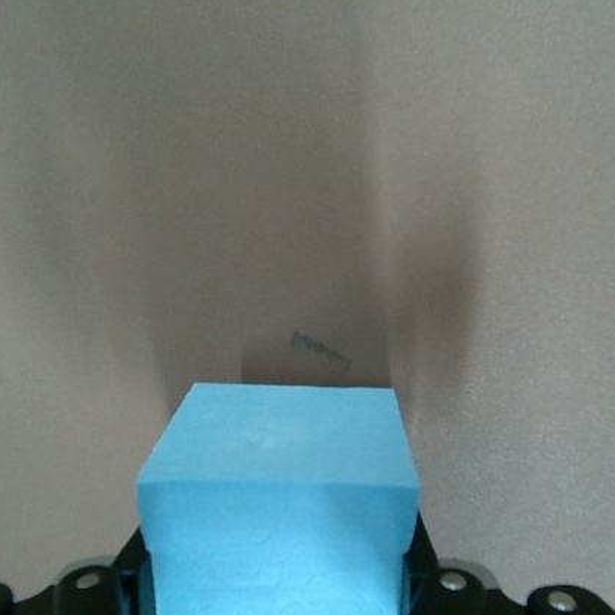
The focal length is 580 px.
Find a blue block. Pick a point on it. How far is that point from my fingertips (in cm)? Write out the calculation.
Where the fingertips would meet: pixel (285, 549), depth ≈ 16.4 cm
Blue block: pixel (279, 489), depth ≈ 11.7 cm
Ahead = object depth − fingertip depth = 11.7 − 16.4 = -4.7 cm
Right of the fingertips ≈ 0.2 cm
Down from the fingertips ≈ -3.0 cm
Straight-line distance = √(ahead² + right² + down²) = √((-4.7)² + 0.2² + (-3.0)²) = 5.6 cm
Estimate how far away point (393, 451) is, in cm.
13.1
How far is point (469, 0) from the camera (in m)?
0.147
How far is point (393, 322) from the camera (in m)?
0.173
